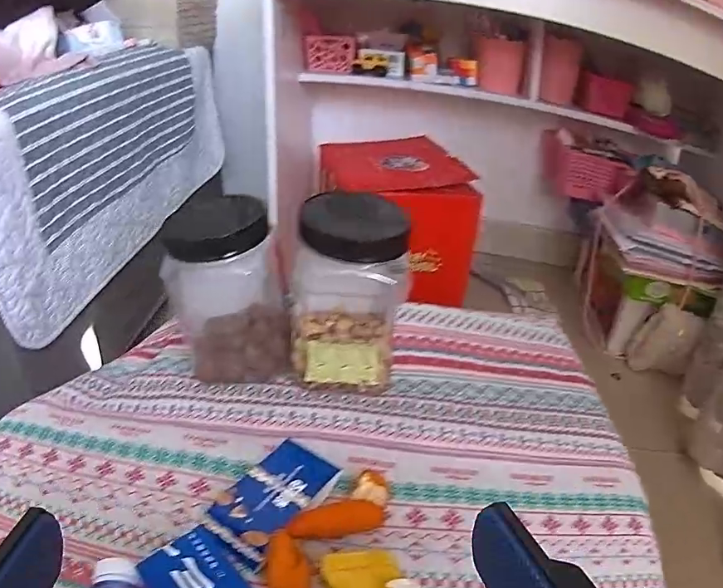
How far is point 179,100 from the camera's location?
871 millimetres

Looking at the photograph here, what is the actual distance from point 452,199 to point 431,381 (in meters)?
0.49

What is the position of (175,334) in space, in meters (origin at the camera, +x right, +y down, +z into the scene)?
(-0.205, 0.042, 0.540)

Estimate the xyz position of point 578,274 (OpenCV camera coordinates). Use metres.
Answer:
(0.559, -0.065, 1.235)

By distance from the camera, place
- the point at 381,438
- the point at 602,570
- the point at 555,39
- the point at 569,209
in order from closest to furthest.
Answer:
the point at 602,570
the point at 381,438
the point at 555,39
the point at 569,209

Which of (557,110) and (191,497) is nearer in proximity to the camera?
(191,497)

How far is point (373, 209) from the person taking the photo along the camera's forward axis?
1.379 feet

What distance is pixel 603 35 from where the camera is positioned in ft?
2.24

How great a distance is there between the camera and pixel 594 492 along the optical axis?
0.39 m

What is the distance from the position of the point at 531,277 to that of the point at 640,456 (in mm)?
571

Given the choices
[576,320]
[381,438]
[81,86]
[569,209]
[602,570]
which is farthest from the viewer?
[569,209]

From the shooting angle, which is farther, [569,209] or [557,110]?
[569,209]

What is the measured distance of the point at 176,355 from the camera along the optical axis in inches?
19.68

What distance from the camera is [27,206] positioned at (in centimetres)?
51.2

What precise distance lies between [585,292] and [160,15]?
1076 mm

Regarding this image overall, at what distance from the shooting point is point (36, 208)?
0.53m

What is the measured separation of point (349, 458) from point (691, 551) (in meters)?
0.63

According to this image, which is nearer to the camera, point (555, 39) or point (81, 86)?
point (81, 86)

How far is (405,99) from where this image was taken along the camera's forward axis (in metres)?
1.15

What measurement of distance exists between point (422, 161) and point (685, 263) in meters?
0.56

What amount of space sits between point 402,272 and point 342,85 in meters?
0.87

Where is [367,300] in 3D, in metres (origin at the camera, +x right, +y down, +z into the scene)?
(0.005, 0.005, 0.413)

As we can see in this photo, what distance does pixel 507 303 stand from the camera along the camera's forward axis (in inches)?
44.76
